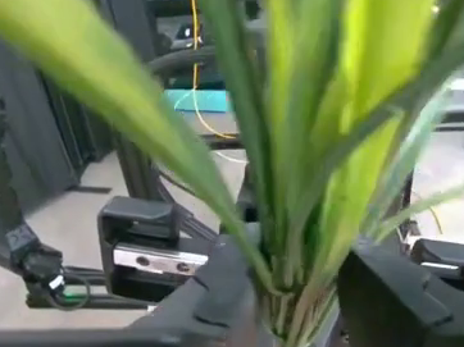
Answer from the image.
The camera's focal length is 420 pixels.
What horizontal-and-vertical displacement aligns the gripper with the bunched stems at (289, 283)? Answer in mm.
Left by 5mm, down by 5mm.
please estimate depth for the bunched stems at (289, 283)
Answer in mm.
Around 99mm.
